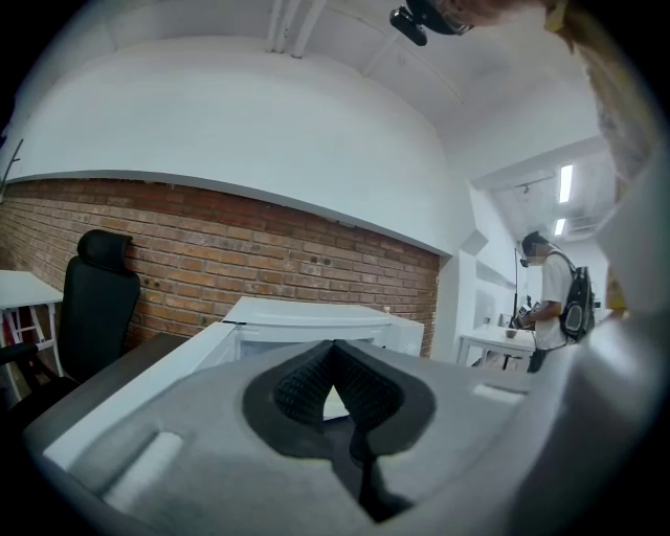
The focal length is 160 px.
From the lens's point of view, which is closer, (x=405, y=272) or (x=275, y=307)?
(x=275, y=307)

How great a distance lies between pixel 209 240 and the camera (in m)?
0.600

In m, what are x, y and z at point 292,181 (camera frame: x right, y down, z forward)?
(-0.188, -0.377, 0.647)

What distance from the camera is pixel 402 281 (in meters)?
1.059

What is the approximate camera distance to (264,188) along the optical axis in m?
0.594

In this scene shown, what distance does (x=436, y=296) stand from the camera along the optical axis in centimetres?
123.5

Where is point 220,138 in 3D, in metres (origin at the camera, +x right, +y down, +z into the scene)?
(-0.522, -0.583, 0.510)

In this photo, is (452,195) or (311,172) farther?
(452,195)

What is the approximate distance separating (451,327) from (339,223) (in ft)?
3.947

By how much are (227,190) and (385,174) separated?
2.905 feet

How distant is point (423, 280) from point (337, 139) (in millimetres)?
1157

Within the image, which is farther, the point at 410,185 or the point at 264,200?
the point at 410,185

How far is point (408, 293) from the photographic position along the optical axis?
3.550 feet

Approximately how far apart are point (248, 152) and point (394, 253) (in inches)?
39.99

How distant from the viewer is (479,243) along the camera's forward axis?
1134mm

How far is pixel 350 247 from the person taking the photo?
35.33 inches

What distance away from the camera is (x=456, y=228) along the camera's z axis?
114.4 cm
